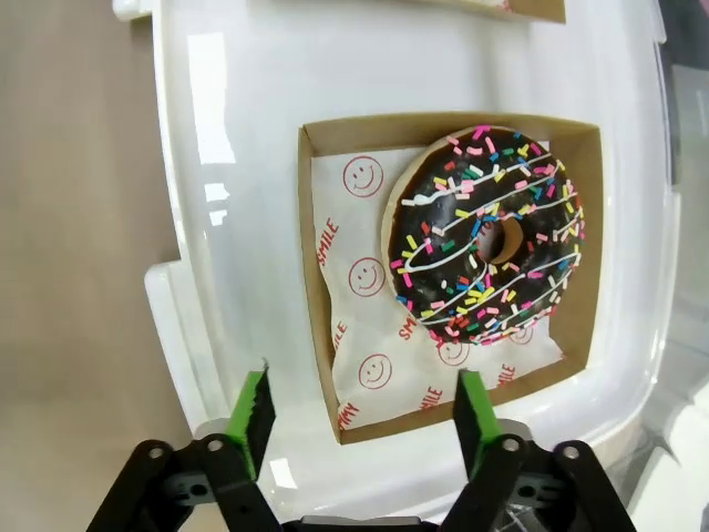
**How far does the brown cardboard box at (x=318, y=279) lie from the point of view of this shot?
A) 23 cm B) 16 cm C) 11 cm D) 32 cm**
B)

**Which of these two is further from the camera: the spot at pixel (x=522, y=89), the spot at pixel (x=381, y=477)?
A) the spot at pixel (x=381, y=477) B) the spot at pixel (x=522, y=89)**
A)

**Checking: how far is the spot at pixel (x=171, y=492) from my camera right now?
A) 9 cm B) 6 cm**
A)

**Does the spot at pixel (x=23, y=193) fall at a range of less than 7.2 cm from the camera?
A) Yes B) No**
B)

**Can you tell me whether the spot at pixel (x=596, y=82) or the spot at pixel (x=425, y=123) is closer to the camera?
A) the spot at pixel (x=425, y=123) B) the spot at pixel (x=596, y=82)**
A)

